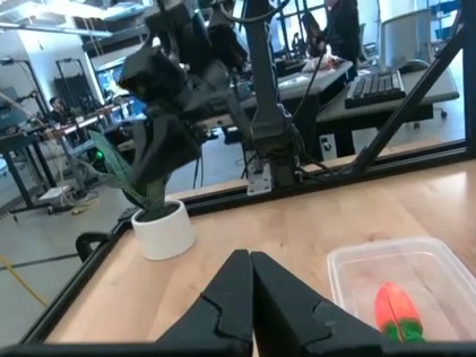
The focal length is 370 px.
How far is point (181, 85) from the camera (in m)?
0.39
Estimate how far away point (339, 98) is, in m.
1.14
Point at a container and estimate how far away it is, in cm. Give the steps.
Position in the image: (414, 263)
Opposite edges: (421, 237), (421, 320)
Span in the image = 320 − 237 = 83 px
Actual span ≈ 8.9 cm
Distance = focal length × actual span / span in the image = 370 × 8.9 / 83 = 39.7 cm
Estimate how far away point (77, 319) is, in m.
0.53
